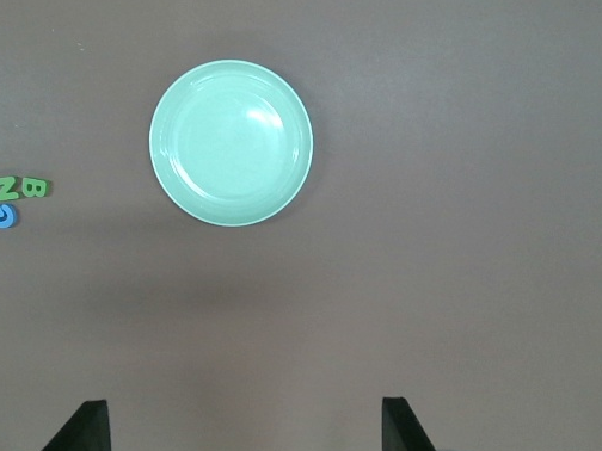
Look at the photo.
does the spot at pixel (x=62, y=78) exceed 300 millimeters in distance from the camera
a: Yes
b: No
a: Yes
Estimate the real-world distance between the spot at pixel (x=174, y=297) and the spot at pixel (x=435, y=276).
a: 170 millimeters
b: 347 millimeters
c: 83 millimeters
d: 41 millimeters
b: 347 millimeters
Distance of the spot at pixel (x=262, y=22) from the lens?
a: 556 millimeters
b: 924 millimeters
a: 556 millimeters
